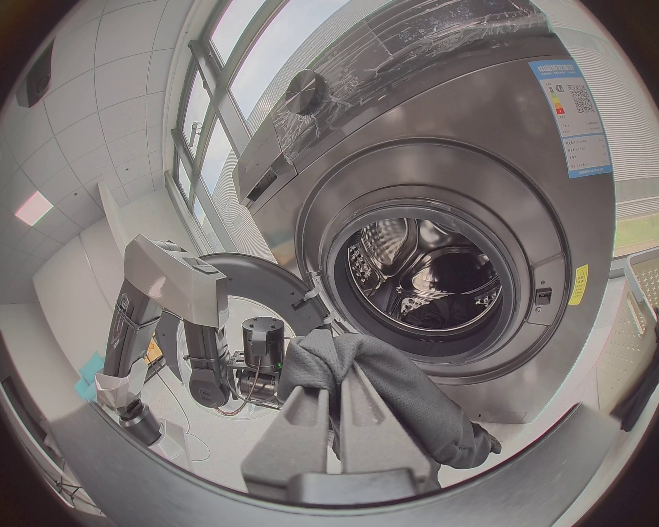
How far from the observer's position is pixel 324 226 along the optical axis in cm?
29.7

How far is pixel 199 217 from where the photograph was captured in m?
2.84

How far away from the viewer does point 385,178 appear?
0.20 meters

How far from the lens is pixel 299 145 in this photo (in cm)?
21.9

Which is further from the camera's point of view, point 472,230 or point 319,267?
point 319,267

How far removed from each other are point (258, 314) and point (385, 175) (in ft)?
1.11

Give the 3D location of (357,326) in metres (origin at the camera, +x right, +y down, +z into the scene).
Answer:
(0.061, 0.141, 0.386)

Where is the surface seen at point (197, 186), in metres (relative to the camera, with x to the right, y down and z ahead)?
(-1.952, -1.142, 2.125)

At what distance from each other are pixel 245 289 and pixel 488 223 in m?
0.40

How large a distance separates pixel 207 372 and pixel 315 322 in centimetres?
23.7

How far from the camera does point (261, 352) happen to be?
0.653 feet

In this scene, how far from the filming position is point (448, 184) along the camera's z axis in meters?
0.16

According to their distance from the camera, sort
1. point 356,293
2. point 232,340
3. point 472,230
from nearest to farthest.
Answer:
point 472,230, point 232,340, point 356,293

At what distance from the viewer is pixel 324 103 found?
0.17 m

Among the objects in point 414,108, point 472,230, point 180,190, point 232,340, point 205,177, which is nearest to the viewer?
point 414,108

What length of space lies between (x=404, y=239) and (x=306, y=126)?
42.8 centimetres

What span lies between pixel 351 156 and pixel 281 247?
25.8cm

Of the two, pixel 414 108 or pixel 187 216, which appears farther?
pixel 187 216

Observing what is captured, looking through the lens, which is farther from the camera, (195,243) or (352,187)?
(195,243)

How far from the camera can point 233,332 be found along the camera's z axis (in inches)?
13.25

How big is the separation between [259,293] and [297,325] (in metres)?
0.11

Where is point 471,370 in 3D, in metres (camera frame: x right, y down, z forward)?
(0.266, 0.200, 0.250)

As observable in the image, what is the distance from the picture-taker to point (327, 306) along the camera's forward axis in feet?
1.36
